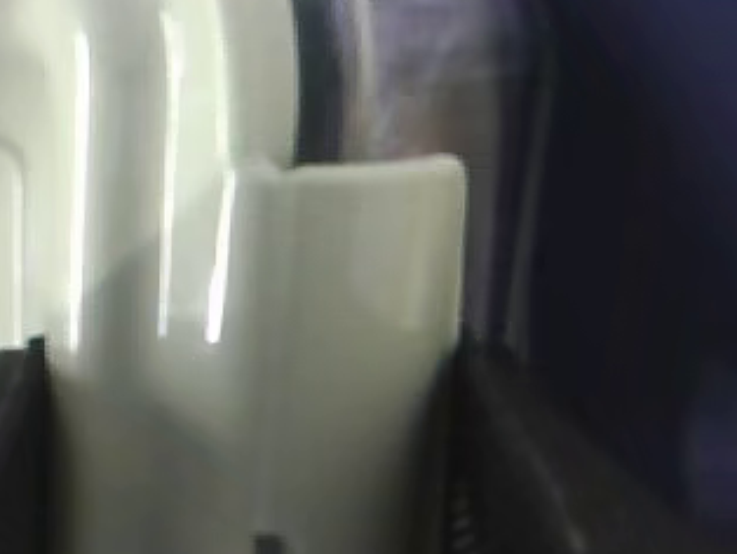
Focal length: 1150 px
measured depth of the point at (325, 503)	10 centimeters.
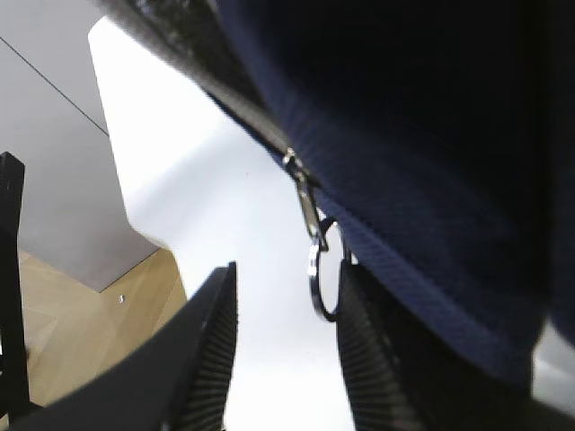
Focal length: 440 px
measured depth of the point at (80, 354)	140 centimeters.
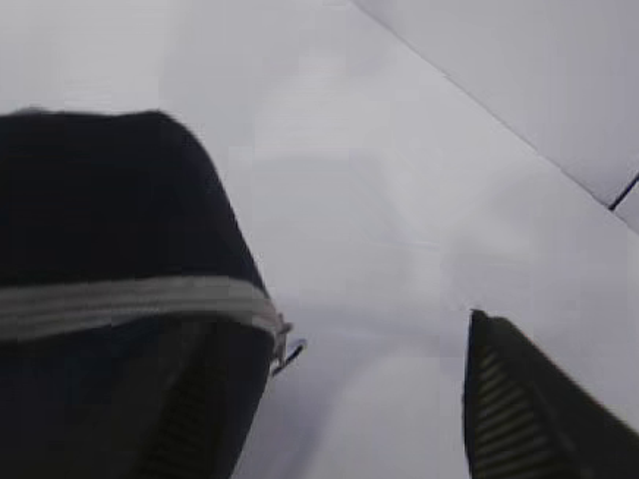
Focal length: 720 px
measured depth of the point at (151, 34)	55 centimeters.
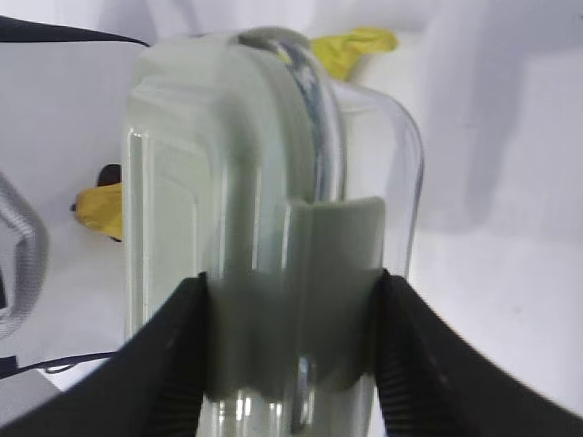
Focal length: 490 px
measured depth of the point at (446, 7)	22 centimeters.
